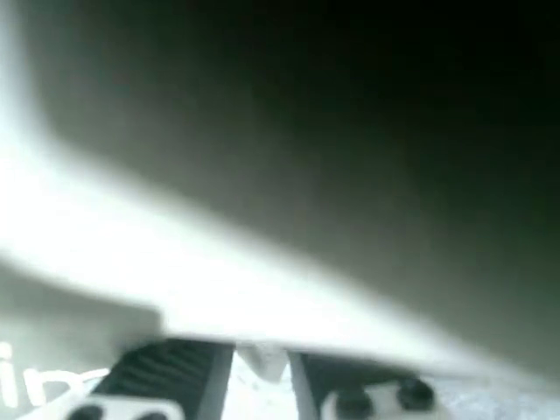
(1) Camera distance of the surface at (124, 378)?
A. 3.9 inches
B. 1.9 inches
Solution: A. 3.9 inches
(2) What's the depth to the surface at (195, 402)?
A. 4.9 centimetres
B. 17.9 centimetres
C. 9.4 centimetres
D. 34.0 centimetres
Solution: C. 9.4 centimetres
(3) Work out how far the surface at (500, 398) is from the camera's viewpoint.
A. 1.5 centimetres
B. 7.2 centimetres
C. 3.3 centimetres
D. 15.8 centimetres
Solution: D. 15.8 centimetres
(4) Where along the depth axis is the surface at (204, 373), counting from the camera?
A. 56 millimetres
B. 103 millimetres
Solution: B. 103 millimetres
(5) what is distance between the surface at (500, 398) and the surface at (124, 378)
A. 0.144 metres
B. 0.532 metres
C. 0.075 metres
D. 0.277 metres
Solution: A. 0.144 metres
